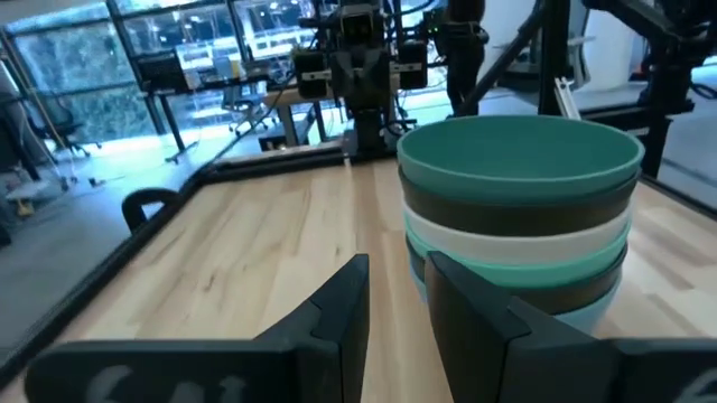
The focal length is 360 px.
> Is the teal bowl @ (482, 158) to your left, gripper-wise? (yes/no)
No.
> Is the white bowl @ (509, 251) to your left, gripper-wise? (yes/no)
No.
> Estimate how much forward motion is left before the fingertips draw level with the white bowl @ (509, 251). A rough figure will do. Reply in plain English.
8 cm from the fingertips.
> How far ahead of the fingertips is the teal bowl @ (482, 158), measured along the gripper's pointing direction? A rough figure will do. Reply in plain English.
I'd say 21 cm.
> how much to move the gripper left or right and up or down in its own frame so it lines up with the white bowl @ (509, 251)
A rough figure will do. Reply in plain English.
It's 7 cm to the right and 4 cm down in the gripper's frame.
